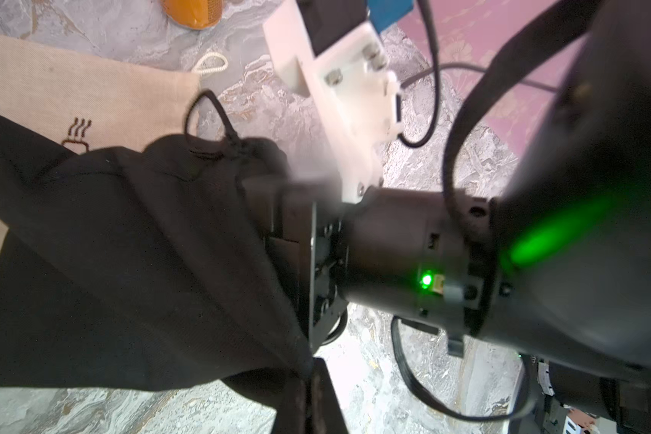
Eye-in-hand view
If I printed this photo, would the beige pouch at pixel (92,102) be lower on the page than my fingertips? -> No.
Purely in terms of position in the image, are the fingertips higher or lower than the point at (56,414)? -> Higher.
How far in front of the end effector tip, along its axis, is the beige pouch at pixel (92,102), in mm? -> 195 millimetres.
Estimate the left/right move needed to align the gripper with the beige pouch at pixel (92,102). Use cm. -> Left by 19.8 centimetres.
